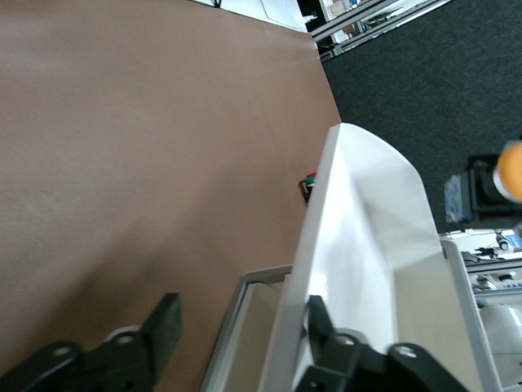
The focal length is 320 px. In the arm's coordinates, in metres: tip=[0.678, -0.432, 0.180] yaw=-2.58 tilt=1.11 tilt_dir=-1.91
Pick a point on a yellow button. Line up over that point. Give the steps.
Yellow button: pixel (510, 161)
Spot straight below the gripper: (58, 339)
Gap right in the picture ≈ 0.156 m
Gap up in the picture ≈ 0.128 m
Picture right, in the arm's axes = (cos(yaw), sin(yaw)) = (cos(-2.58), sin(-2.58)) = (-0.846, -0.533)
Picture up, in the arm's axes = (-sin(yaw), cos(yaw)) = (0.533, -0.846)
Move = gap right × picture right + gap up × picture up = 0.156 × (-0.846, -0.533) + 0.128 × (0.533, -0.846) = (-0.064, -0.191) m
Goal = tip + move = (0.678, -0.432) + (-0.064, -0.191) = (0.614, -0.623) m
Length of the move = √((-0.064)² + (-0.191)²) = 0.201 m
Already lined up (within 0.02 m)? 0.201 ≥ 0.02, so no
